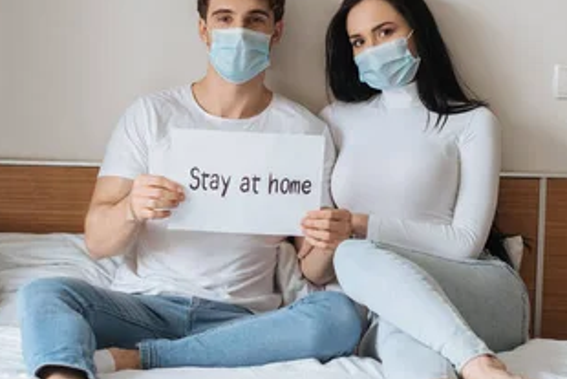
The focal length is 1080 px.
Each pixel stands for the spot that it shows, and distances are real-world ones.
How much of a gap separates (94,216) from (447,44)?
3.09ft

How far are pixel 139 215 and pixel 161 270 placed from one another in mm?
187

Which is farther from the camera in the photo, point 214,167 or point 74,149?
point 74,149

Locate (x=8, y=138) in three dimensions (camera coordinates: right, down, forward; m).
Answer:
(-0.67, -0.13, 2.64)

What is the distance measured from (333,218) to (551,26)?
803mm

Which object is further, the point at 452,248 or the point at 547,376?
the point at 452,248

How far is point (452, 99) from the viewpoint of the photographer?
8.26 ft

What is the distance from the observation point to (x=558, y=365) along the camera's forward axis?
207 cm

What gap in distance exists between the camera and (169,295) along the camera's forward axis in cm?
230

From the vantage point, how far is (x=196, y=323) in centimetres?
225

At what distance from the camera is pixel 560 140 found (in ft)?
8.61

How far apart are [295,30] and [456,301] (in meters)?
0.83

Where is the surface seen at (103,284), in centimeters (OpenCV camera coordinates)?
(-41, 22, 246)

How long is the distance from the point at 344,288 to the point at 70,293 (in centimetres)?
55

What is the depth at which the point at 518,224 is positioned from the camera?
2.62 metres

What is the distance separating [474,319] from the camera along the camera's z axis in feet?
7.06

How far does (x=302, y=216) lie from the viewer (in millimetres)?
2236

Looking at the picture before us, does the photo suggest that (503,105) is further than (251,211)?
Yes

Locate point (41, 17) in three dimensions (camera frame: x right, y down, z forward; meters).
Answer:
(-0.59, -0.42, 2.62)

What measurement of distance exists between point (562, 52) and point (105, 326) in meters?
1.28

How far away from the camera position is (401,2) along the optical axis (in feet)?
8.08
